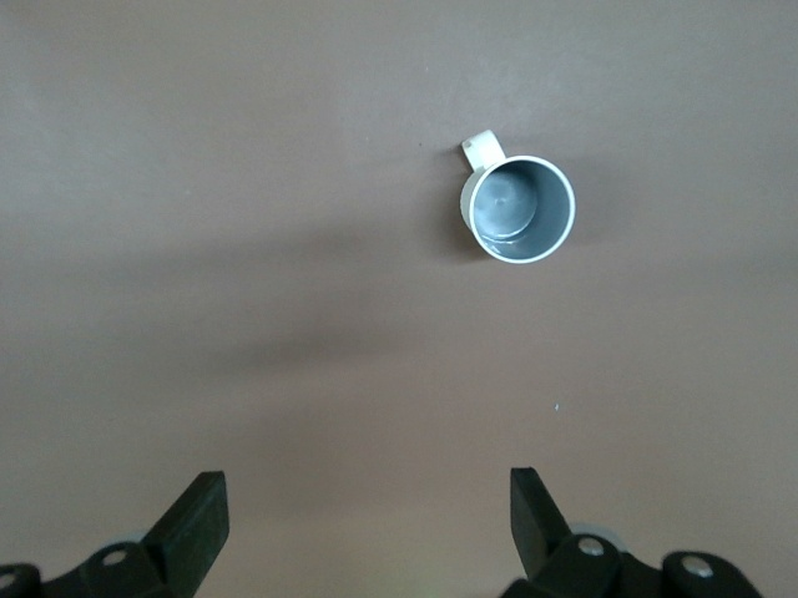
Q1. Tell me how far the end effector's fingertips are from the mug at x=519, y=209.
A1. Approx. 341mm.

